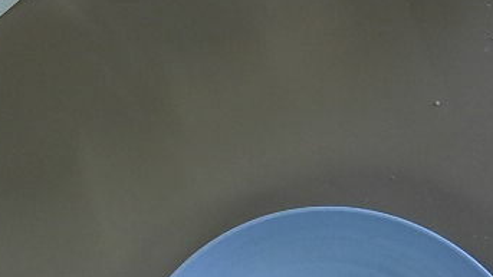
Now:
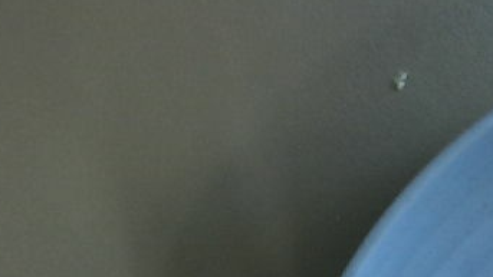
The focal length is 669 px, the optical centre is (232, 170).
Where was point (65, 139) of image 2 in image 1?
out of view
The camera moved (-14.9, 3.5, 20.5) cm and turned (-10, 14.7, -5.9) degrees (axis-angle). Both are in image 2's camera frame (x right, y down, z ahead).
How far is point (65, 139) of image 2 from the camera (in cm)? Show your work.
Same point in image 1: out of view, so can't triangulate
Estimated depth ≈ 15.4 cm
